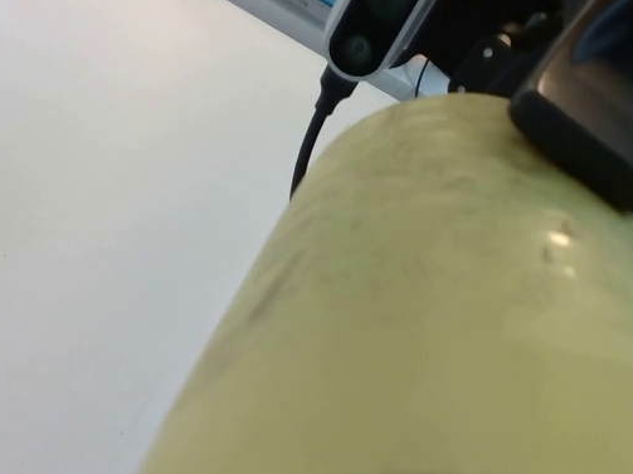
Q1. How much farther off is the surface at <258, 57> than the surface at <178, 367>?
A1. 37.5 centimeters

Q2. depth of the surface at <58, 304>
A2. 43.8 centimeters

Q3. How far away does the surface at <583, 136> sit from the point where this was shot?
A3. 12.0 centimeters

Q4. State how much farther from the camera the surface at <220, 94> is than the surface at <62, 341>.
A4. 29.5 centimeters

